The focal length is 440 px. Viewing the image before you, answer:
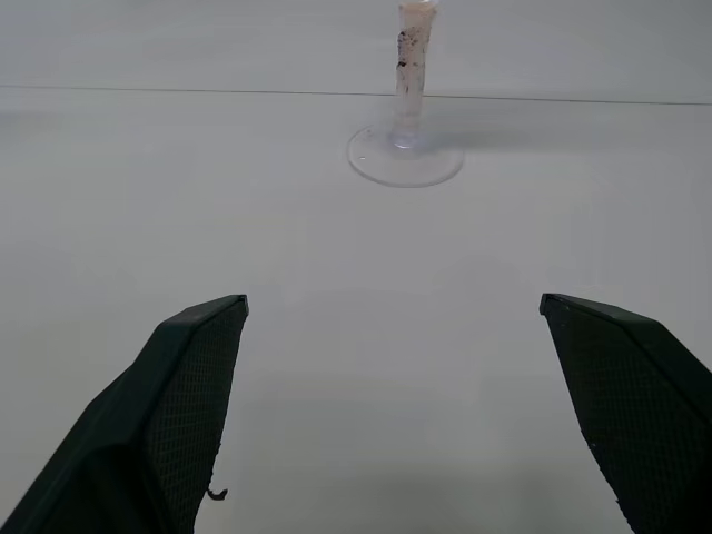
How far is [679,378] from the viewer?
0.06m

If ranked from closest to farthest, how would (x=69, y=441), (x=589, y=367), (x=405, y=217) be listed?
(x=69, y=441), (x=589, y=367), (x=405, y=217)

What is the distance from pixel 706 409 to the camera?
58 mm

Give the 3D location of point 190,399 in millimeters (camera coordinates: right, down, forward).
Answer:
(-25, 21, 70)

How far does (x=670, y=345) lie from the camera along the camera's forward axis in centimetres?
7.0

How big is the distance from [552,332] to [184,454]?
80 mm

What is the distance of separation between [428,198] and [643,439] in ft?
0.60

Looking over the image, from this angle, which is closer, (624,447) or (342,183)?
(624,447)

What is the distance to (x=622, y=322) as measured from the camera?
0.247 feet

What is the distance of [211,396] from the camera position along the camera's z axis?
7.8cm

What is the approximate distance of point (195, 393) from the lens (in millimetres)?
71

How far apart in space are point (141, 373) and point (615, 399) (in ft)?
0.26

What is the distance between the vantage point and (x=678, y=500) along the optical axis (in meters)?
0.06

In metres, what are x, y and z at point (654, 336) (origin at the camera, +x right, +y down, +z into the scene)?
(0.051, 0.011, 0.072)

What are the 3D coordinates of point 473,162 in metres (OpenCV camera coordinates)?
(0.074, -0.063, 0.260)

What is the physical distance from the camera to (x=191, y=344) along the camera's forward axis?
0.07m

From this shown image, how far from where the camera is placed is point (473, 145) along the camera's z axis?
0.892 ft

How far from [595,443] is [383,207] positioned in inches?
6.65

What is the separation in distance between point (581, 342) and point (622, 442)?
20 mm

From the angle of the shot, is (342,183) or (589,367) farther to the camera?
(342,183)

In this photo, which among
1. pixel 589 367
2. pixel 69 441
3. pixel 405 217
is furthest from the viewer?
pixel 405 217

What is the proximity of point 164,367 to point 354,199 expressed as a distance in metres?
0.18

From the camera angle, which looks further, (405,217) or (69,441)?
(405,217)
